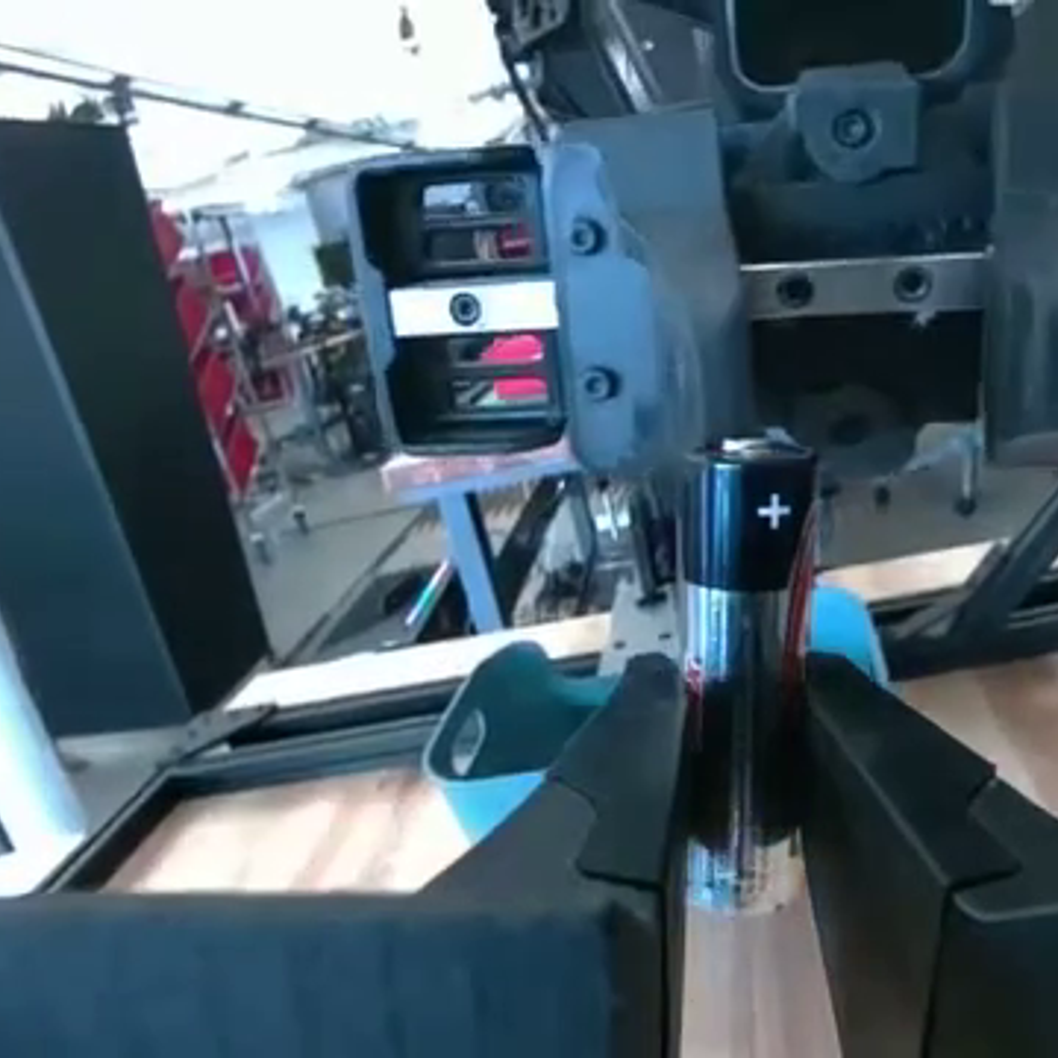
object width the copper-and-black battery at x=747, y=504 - 0.012 metres
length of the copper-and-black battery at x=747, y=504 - 0.051 metres
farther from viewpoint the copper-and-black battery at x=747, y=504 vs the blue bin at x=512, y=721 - The blue bin
